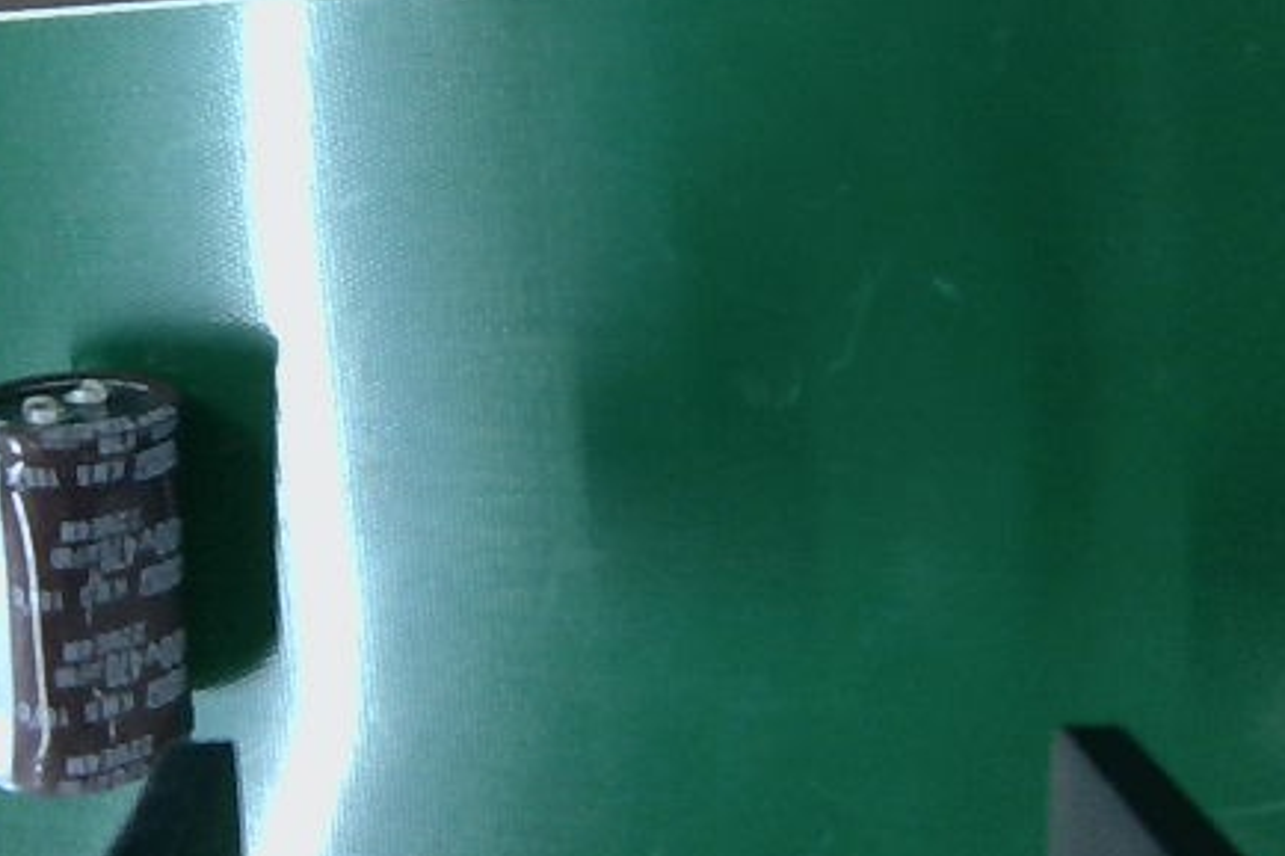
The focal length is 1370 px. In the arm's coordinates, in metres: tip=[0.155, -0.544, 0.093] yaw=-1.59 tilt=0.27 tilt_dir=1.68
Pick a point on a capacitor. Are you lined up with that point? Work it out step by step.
Capacitor: at (63, 496)
Going straight down, the gripper lands at: (680, 662)
Error right in the picture ≈ -0.081 m
Error up in the picture ≈ 0.025 m
Picture right, in the arm's axes = (cos(yaw), sin(yaw)) = (cos(-1.59), sin(-1.59)) = (-0.019, -1.000)
Picture up, in the arm's axes = (-sin(yaw), cos(yaw)) = (1.000, -0.019)
Move = error right * picture right + error up * picture up = -0.081 * (-0.019, -1.000) + 0.025 * (1.000, -0.019) = (0.027, 0.081) m
Goal = tip + move = (0.155, -0.544) + (0.027, 0.081) = (0.182, -0.463) m
Distance to move = sqrt(0.027^2 + 0.081^2) = 0.085 m
Lined up (within 0.02 m)? 0.085 >= 0.02, so no
